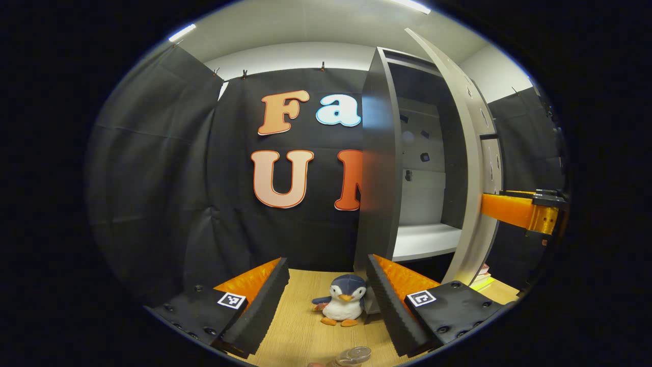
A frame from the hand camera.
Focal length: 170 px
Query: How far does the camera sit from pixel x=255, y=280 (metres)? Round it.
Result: Maybe 0.09 metres.
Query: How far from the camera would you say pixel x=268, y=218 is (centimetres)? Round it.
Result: 74 centimetres, roughly.
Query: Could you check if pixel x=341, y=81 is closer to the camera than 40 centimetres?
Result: No.
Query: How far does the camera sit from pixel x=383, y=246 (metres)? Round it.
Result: Close to 0.31 metres.
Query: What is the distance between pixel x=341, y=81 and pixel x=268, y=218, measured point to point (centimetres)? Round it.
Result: Roughly 91 centimetres in a straight line.
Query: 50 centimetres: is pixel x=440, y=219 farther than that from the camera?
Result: Yes.
